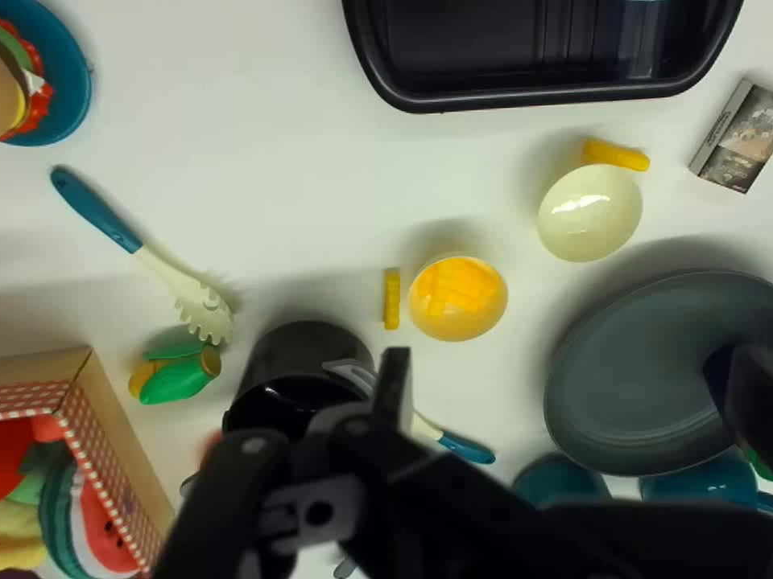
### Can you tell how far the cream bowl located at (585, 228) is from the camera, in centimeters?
47.6cm from the camera.

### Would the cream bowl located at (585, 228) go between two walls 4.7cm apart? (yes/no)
no

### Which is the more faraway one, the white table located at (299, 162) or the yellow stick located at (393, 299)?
The yellow stick is further away.

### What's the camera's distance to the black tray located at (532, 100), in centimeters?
39.9cm from the camera.

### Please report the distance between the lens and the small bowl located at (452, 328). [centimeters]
I'd estimate 50.0cm.

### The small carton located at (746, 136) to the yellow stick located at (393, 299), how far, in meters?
~0.302m

